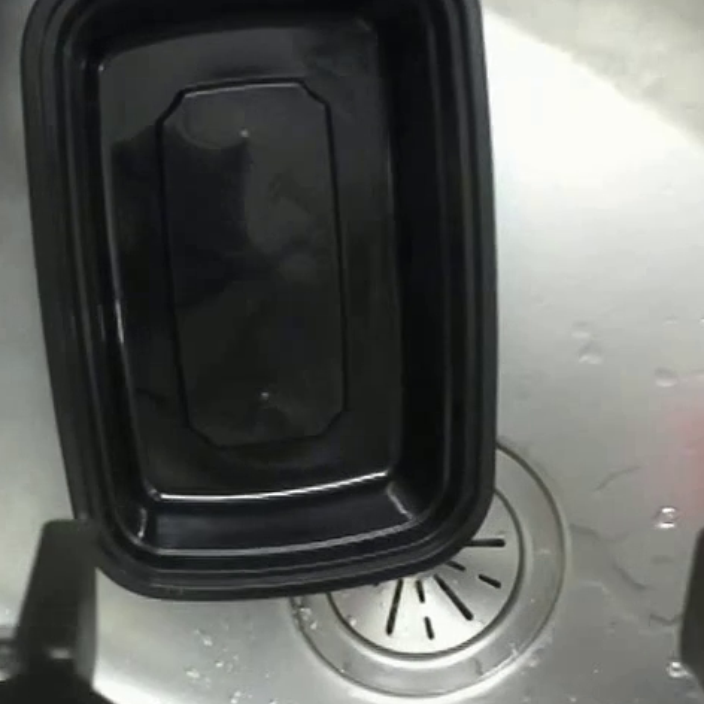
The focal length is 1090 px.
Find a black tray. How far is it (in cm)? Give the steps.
Pixel: (260, 100)
Endpoints: (39, 276), (493, 242)
Apparent span = √((493 − 39)² + (276 − 242)²) = 455 px
Physical span ≈ 15.2 cm
Depth = focal length × physical span / apparent span = 1090 × 15.2 / 455 = 36.4 cm
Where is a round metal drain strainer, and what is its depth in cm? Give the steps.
Pixel: (418, 634)
Endpoints: (343, 673), (559, 516)
Apparent span = √((559 − 343)² + (673 − 516)²) = 267 px
Physical span ≈ 11.0 cm
Depth = focal length × physical span / apparent span = 1090 × 11.0 / 267 = 44.9 cm
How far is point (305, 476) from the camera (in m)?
0.431
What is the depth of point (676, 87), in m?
0.402
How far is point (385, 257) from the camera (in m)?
0.414
